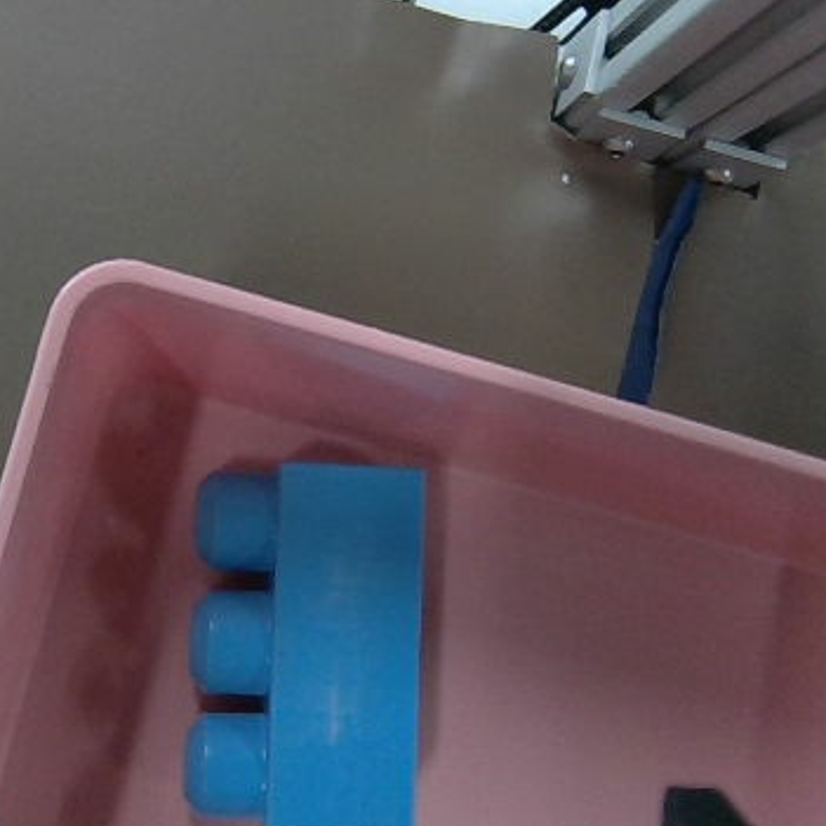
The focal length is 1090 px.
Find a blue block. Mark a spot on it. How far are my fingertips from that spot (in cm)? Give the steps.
Where the fingertips would meet: pixel (335, 802), depth ≈ 16.0 cm
Blue block: pixel (325, 643), depth ≈ 27.5 cm
Forward = object depth - fingertip depth = 27.5 - 16.0 = 11.5 cm
Right of the fingertips ≈ 0.6 cm
Down from the fingertips ≈ 0.1 cm
Distance = √(forward² + right² + down²) = √(11.5² + 0.6² + 0.1²) = 11.5 cm
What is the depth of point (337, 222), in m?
0.320
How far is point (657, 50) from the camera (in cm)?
27.3
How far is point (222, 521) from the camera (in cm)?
28.1
